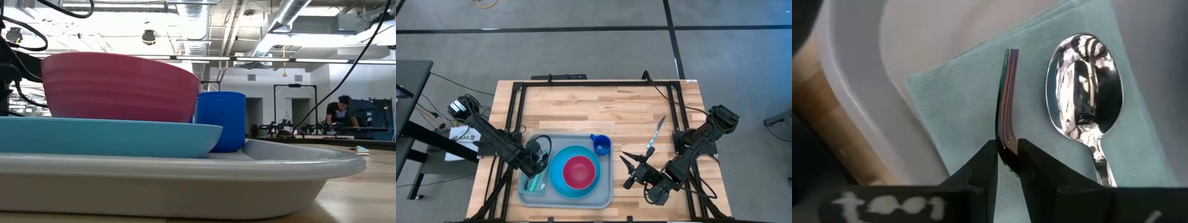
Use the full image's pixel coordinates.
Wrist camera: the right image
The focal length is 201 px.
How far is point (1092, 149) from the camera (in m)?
0.111
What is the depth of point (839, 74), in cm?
10.7
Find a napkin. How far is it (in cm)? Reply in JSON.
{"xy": [972, 111], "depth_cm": 11.8}
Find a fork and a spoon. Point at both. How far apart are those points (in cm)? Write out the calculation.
Fork: pixel (1006, 142), depth: about 10.3 cm
Spoon: pixel (1084, 87), depth: about 10.3 cm
Difference in the image plane: about 4.9 cm
Depth difference = 10.3 - 10.3 = 0.0 cm
Distance = sqrt(difference in the image plane^2 + depth difference^2) = sqrt(4.9^2 + 0.0^2) = 4.9 cm
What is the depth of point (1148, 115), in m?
0.115
